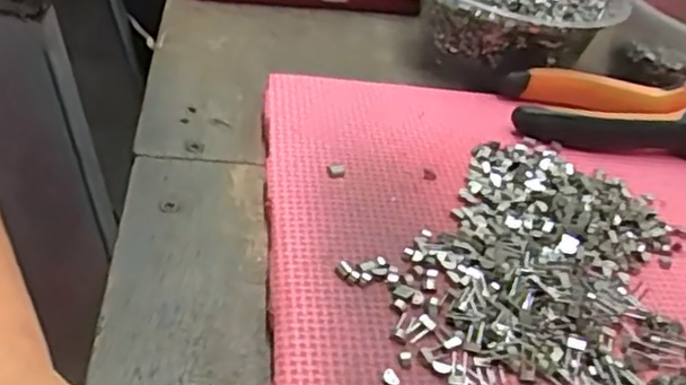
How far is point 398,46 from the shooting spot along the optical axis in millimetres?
465

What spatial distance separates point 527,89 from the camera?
0.409m

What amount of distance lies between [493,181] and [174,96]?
0.169 metres

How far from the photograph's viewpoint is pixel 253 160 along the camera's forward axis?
1.156 feet

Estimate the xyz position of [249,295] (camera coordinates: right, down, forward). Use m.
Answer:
(-0.036, 0.040, 0.287)

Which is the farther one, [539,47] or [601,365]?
[539,47]

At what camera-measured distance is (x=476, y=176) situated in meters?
0.340

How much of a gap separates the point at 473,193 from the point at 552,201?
3.5 centimetres

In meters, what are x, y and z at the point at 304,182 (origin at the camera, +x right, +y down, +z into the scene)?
(-0.017, -0.005, 0.322)

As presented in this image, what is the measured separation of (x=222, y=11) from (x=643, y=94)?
0.261 metres

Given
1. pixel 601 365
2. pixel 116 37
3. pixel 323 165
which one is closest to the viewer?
pixel 601 365

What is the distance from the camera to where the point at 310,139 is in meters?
0.347

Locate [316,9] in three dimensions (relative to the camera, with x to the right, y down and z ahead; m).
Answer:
(-0.018, -0.123, 0.491)

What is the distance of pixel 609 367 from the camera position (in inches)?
10.38

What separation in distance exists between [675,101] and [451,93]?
0.120m

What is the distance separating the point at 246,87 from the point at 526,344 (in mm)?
212

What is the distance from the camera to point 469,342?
0.858ft

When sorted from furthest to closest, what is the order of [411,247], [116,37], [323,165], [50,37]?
[116,37]
[50,37]
[323,165]
[411,247]

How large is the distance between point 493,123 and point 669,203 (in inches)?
3.77

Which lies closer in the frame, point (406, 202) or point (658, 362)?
point (658, 362)

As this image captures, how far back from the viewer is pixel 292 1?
0.491 metres

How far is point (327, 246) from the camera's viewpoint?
293 millimetres

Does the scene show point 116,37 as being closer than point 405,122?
No
